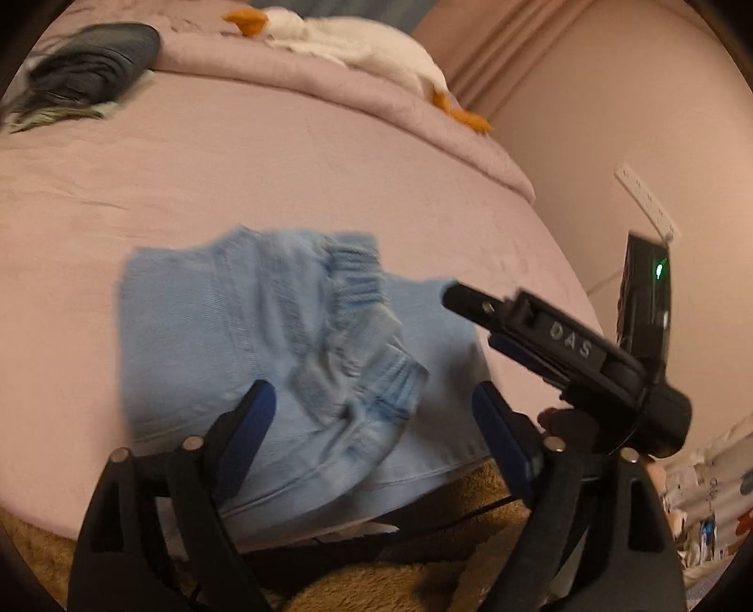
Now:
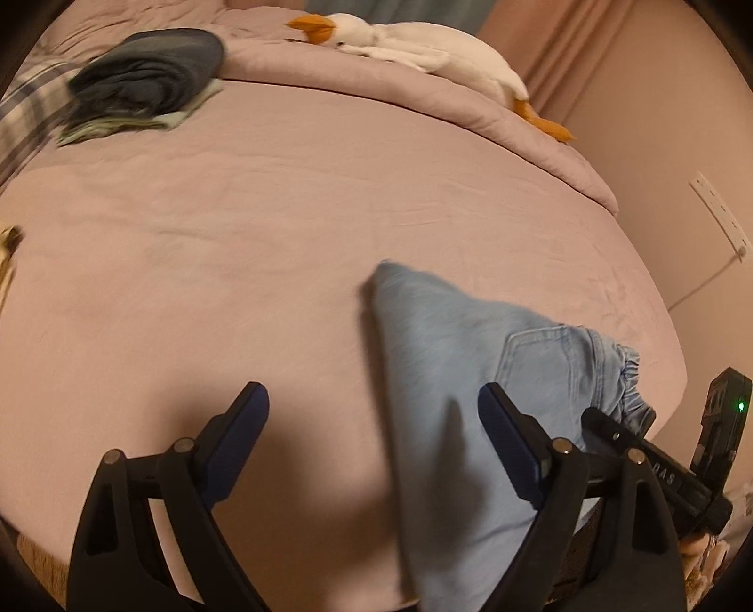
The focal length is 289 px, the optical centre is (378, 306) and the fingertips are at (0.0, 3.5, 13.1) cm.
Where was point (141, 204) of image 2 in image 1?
[72, 182]
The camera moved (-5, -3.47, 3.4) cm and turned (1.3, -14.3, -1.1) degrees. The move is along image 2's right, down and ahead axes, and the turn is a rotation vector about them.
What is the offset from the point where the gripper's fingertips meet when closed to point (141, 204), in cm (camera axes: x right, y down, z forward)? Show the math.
Same point in image 1: (72, 182)
Lens distortion: too large to triangulate
Depth by eye ≈ 16.9 cm
Right of the camera ≈ -19.8 cm
Down from the camera ≈ -8.6 cm
Offset = (right, down, depth) − fingertips = (-19.8, -8.6, 16.9) − (0.0, 3.5, 13.1) = (-19.8, -12.1, 3.8) cm
Between the fingers? no
